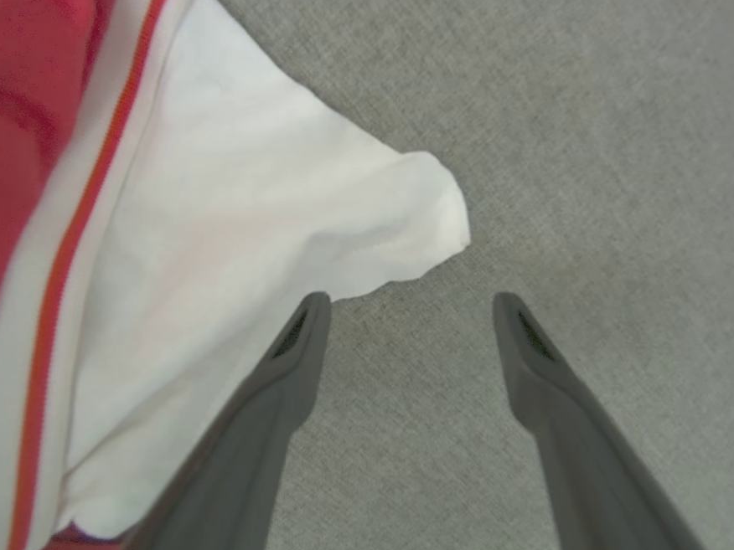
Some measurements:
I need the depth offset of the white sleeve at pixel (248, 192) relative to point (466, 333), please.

-2.6 centimeters

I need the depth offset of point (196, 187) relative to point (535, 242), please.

-2.1 centimeters

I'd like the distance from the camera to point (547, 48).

13.0 centimeters

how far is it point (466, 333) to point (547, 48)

10.1 centimeters

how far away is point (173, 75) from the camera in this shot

11.7 centimeters

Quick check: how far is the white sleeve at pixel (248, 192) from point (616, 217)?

13.0 centimeters

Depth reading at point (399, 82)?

12.7 centimeters

